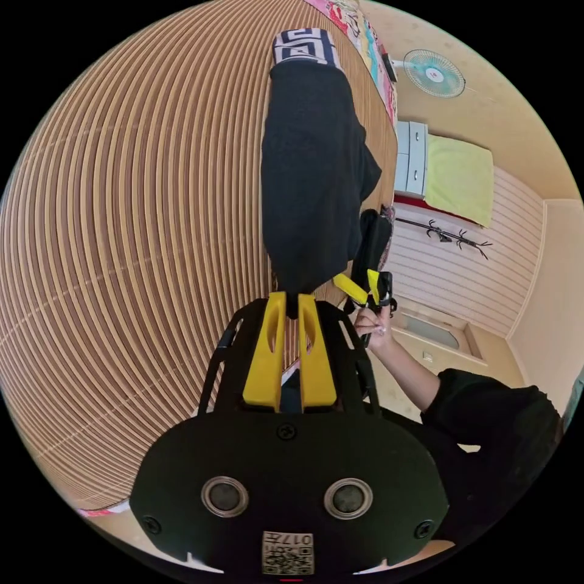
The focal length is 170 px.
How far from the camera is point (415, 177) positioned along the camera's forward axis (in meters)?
1.220
